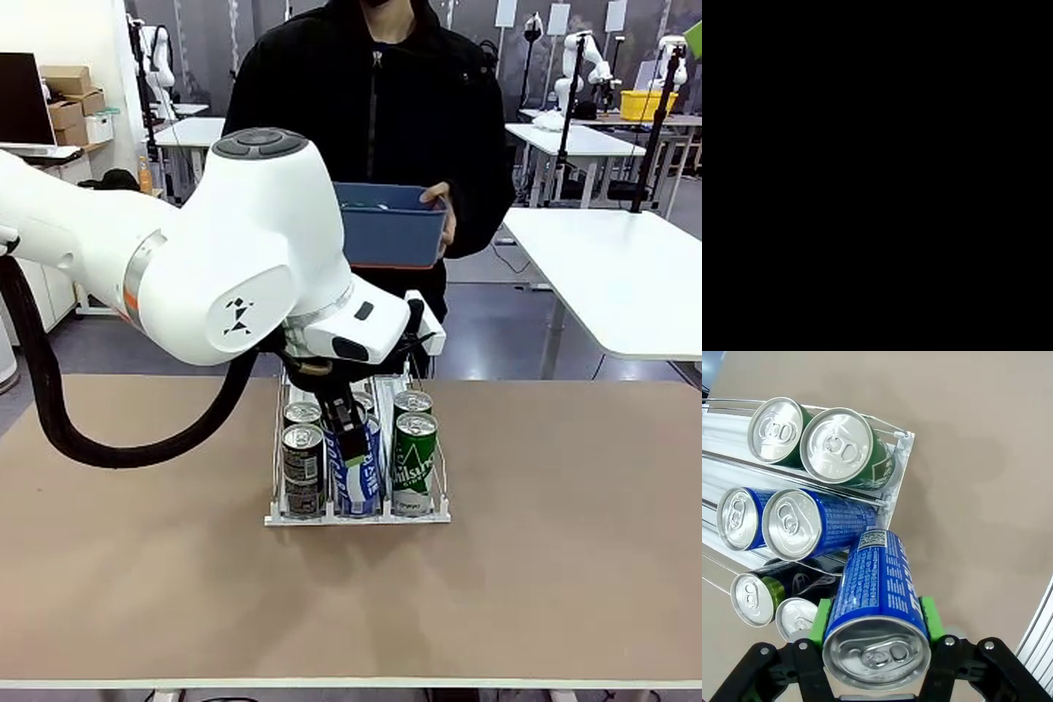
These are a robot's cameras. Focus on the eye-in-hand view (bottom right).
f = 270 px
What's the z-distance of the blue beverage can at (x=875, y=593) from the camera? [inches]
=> 4.6
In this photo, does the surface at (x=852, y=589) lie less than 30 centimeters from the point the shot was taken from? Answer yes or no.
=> Yes
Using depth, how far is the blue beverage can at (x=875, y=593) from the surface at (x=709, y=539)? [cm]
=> 37.7
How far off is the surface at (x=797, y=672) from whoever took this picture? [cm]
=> 8.6
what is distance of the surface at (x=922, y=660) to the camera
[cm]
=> 10.5
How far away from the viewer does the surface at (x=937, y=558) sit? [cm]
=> 30.2
